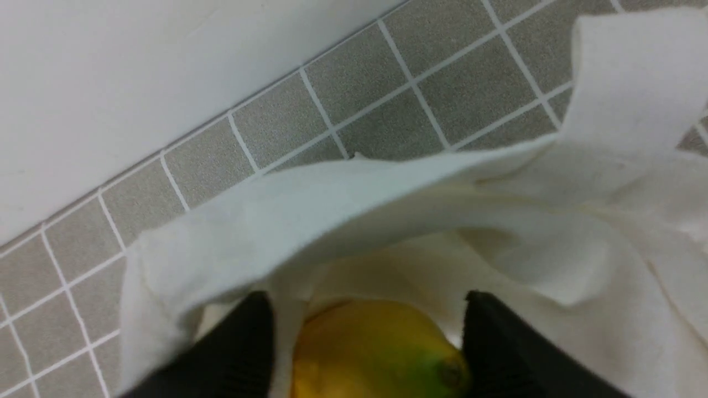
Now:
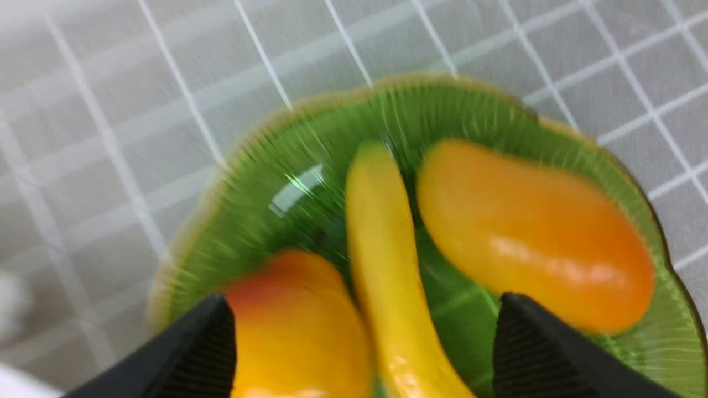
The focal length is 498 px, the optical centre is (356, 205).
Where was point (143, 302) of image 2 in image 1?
out of view
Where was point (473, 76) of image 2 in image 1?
out of view
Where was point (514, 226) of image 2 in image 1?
out of view
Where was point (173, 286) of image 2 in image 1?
out of view
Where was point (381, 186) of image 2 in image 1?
out of view
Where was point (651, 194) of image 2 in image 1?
out of view
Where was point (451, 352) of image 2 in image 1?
out of view
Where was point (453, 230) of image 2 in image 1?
out of view
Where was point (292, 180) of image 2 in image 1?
out of view
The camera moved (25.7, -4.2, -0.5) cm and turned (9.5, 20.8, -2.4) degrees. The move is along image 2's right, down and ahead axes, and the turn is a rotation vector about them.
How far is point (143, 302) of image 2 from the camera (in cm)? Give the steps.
In image 1: out of view, so can't triangulate
Depth ≈ 26.5 cm
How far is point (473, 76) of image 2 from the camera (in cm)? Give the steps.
In image 1: out of view, so can't triangulate
Depth ≈ 30.6 cm
